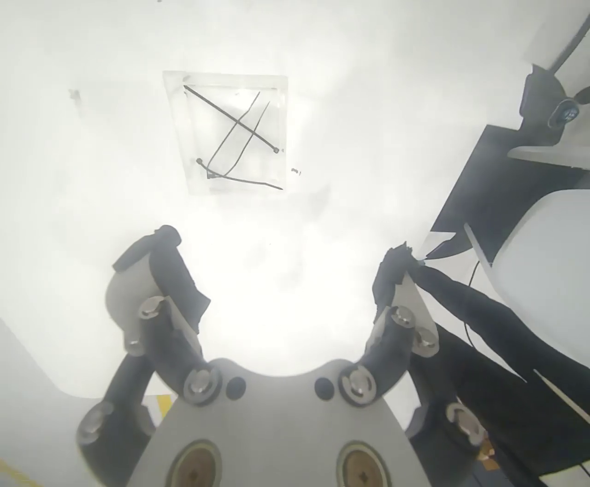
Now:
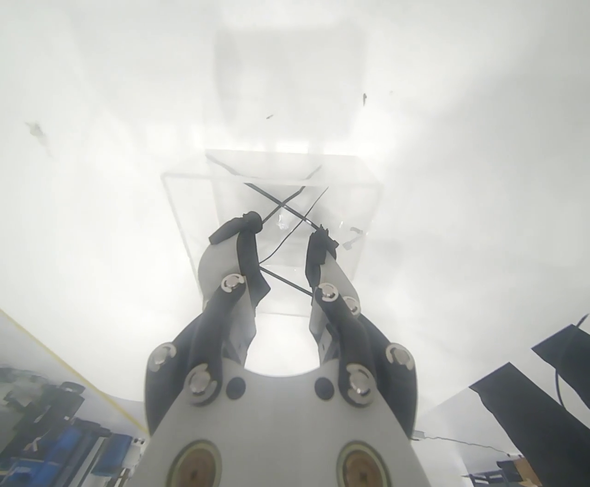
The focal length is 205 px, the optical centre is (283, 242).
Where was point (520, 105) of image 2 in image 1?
[359, 95]
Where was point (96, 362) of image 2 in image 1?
[64, 343]
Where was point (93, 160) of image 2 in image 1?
[113, 119]
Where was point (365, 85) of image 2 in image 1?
[287, 80]
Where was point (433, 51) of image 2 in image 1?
[315, 66]
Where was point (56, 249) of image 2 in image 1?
[58, 200]
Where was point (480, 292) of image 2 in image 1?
[373, 214]
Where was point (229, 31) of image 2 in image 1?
[214, 47]
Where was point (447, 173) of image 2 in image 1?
[336, 131]
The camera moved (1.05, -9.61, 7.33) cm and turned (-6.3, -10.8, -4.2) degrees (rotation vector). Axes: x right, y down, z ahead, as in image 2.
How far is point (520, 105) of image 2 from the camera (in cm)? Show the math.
In image 1: (359, 95)
Lens distortion: small
Corrected for the turn = (359, 95) rotated by (6.3, 10.8, 4.2) degrees = (432, 48)
Disparity in x = 432 − 520 = -88 px
Pixels from centre = 432 − 283 = 149 px
Depth = (focal length × move right − pixels from centre × move ahead) ÷ disparity = (205 × 1.05 − 149 × 7.33) ÷ (-88) = (215.25 − 1092.17) ÷ (-88) = -876.92 ÷ (-88) = 10.0 cm
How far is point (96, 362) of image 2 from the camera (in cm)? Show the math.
In image 1: (64, 343)
Lens distortion: small
Corrected for the turn = (64, 343) rotated by (6.3, 10.8, 4.2) degrees = (135, 292)
Disparity in y = 292 − 362 = -70 px
Pixels from centre = 292 − 242 = 50 px
Depth = (focal length × move down − pixels from centre × move ahead) ÷ disparity = (205 × (-9.61) − 50 × 7.33) ÷ (-70) = (-1970.05 − 366.5) ÷ (-70) = -2336.55 ÷ (-70) = 33.4 cm
